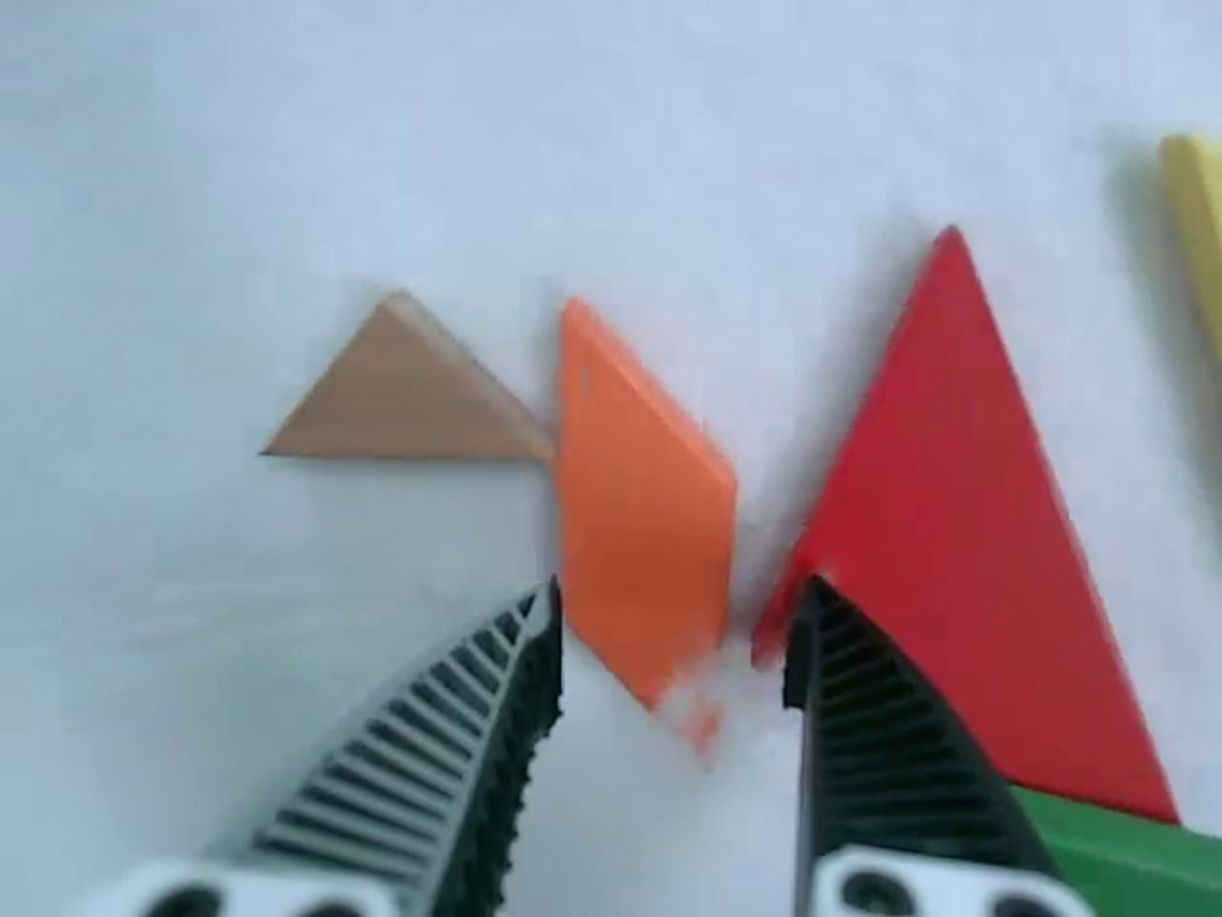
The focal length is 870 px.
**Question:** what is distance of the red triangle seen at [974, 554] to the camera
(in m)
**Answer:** That's 0.128 metres.

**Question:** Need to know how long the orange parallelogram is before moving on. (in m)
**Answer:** Best guess, 0.057 metres.

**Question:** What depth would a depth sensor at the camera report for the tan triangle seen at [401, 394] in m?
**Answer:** 0.139 metres.

